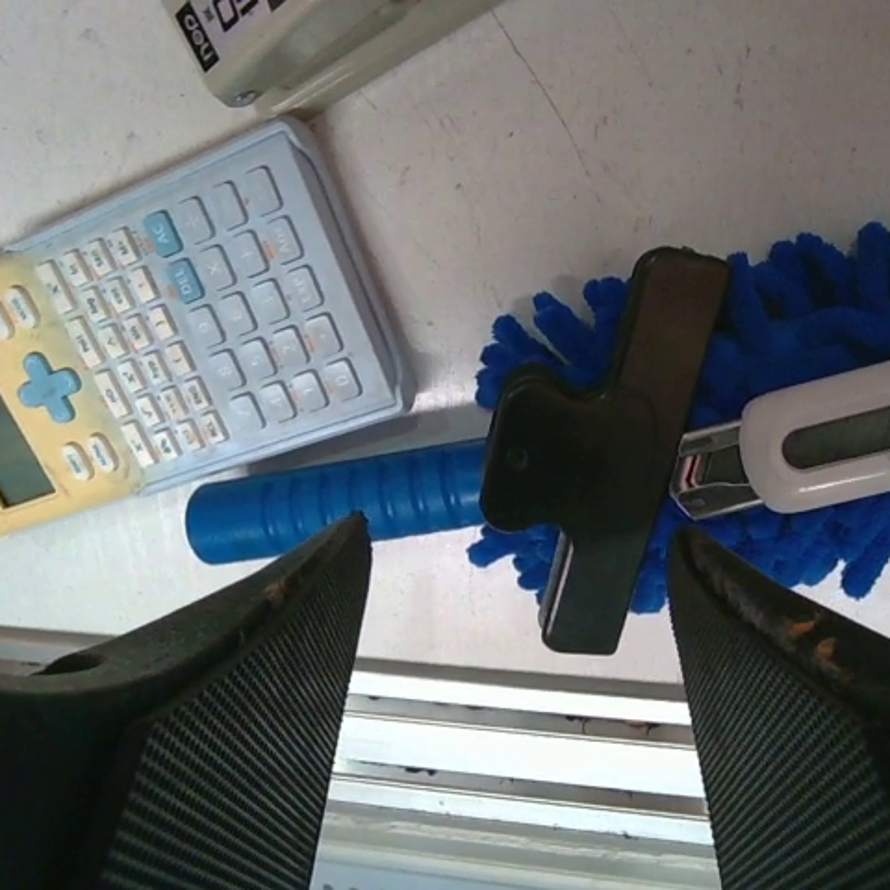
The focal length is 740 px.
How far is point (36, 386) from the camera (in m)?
0.215
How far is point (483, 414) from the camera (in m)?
0.213
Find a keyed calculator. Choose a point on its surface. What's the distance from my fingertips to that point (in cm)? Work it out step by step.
Where the fingertips would meet: at (518, 538), depth: about 14.9 cm
Keyed calculator: at (191, 329), depth: about 20.0 cm
Ahead = object depth - fingertip depth = 20.0 - 14.9 = 5.1 cm
Right of the fingertips: about -9.0 cm
Down from the fingertips: about -5.1 cm
Total distance = sqrt(ahead^2 + right^2 + down^2) = sqrt(5.1^2 + (-9.0)^2 + (-5.1)^2) = 11.5 cm
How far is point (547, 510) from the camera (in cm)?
16.7
